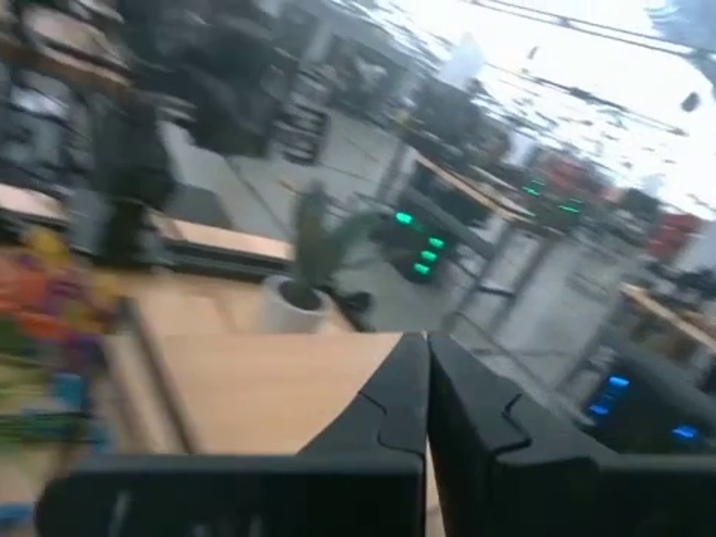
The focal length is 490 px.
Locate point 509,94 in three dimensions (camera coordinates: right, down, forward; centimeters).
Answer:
(110.2, -126.2, 344.3)

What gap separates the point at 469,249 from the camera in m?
3.361

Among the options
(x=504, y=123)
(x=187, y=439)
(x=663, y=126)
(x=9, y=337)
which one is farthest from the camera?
(x=504, y=123)

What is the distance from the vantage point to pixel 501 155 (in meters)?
3.496

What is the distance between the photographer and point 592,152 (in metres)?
3.236

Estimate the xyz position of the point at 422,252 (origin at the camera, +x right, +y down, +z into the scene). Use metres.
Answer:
(0.470, -0.114, 3.455)

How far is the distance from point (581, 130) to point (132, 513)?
3.712m

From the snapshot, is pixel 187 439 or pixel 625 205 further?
pixel 625 205

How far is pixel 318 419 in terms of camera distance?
0.364 meters

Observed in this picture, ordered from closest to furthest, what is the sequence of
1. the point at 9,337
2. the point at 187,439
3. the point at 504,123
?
the point at 187,439 → the point at 9,337 → the point at 504,123

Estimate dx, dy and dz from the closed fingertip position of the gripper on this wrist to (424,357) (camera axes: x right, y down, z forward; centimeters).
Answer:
(-0.3, -0.2, -2.2)

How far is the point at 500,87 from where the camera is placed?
3.463m

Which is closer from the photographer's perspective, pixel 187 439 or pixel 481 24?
pixel 187 439

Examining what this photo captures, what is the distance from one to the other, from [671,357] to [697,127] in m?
1.546

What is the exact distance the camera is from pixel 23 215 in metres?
0.660

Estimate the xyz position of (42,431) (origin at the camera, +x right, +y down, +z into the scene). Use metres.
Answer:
(-0.261, 0.135, 0.407)

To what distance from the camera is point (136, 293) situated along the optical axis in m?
0.648

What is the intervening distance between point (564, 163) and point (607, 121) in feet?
1.247

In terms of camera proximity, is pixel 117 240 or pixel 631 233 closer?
pixel 117 240

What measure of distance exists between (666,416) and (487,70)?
2.558m

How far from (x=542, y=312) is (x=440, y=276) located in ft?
2.436

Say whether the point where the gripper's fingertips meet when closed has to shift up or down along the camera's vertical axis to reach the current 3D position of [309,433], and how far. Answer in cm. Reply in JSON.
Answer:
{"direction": "down", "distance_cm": 10.0}

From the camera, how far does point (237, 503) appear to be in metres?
0.034

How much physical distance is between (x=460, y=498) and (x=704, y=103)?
376.1 centimetres

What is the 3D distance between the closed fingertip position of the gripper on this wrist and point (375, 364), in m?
0.370

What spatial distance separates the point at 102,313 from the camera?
0.546 m

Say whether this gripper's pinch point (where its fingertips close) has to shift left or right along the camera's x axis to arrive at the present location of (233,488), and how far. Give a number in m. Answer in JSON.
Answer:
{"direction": "left", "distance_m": 0.024}
